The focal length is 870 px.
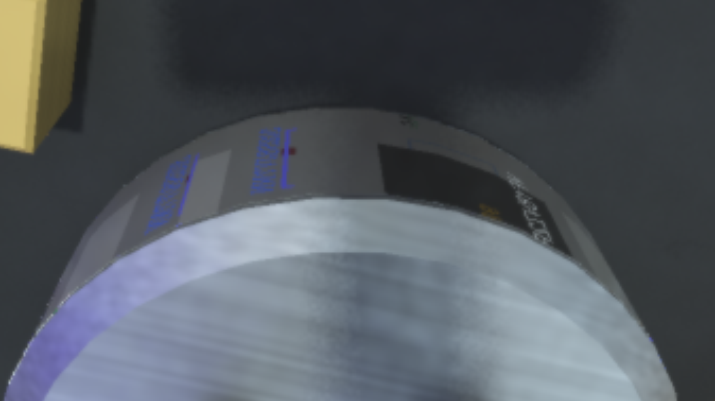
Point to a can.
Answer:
(338, 363)

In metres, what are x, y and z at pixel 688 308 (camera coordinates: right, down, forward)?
(0.051, 0.017, 0.135)

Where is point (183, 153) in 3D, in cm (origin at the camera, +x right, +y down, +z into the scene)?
(-2.2, -0.6, 11.2)

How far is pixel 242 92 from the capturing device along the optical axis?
117mm

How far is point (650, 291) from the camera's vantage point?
0.437 ft

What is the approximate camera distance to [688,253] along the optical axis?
0.131 metres

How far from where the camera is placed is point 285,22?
0.113m

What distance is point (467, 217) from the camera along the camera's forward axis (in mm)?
91

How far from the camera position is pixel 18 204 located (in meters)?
0.123

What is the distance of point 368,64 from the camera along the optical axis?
4.55 inches

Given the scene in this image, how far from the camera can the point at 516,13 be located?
11.3cm
